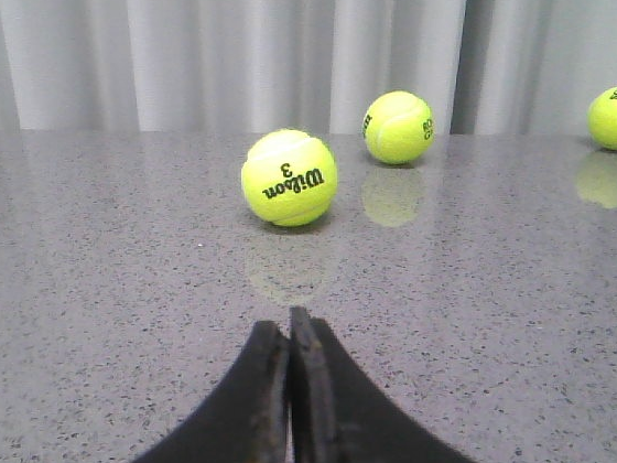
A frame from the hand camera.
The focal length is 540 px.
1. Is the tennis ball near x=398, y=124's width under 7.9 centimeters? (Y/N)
Y.
